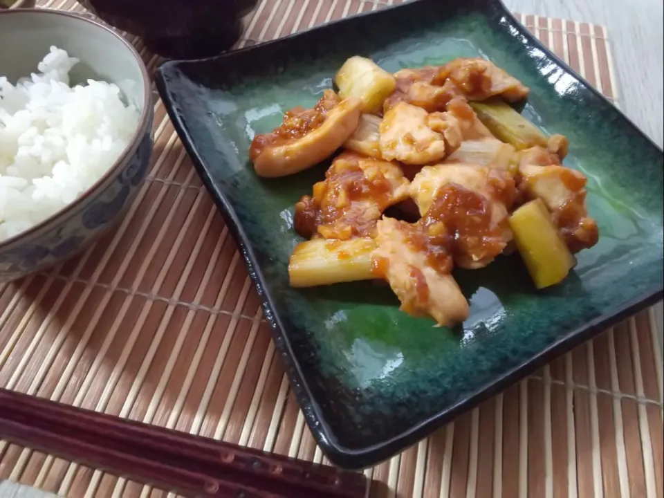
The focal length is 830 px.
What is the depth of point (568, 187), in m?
0.35
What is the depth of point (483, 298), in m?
0.34
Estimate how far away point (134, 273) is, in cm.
36.3
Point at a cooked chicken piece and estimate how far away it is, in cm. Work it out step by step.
Position in the image: (454, 84)
Edges: (385, 101), (526, 87)
Size in pixels = √((526 - 385)² + (101 - 87)²) = 142 px
Real size ≈ 6.8 cm
Depth = focal length × real size / size in pixels = 830 × 6.8 / 142 = 39.7 cm
